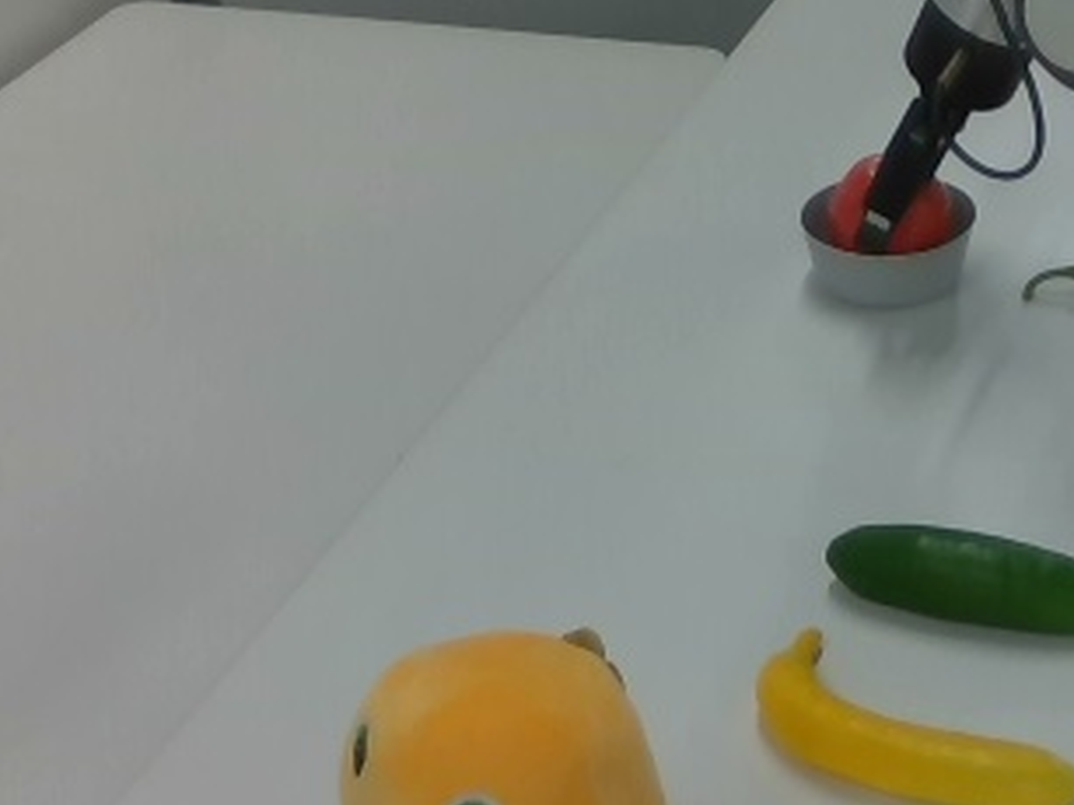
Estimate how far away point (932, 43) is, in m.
1.281
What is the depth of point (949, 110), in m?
1.301
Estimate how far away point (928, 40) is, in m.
1.283
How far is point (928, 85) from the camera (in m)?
1.296
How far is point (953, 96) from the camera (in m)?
1.293
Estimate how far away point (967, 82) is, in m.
1.284
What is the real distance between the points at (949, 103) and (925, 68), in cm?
2.6
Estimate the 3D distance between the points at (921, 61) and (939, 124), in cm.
4.0
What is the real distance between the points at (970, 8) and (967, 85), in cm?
5.5
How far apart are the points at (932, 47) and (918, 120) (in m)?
0.048
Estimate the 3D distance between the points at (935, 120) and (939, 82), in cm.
2.7
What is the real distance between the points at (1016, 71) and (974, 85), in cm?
2.7
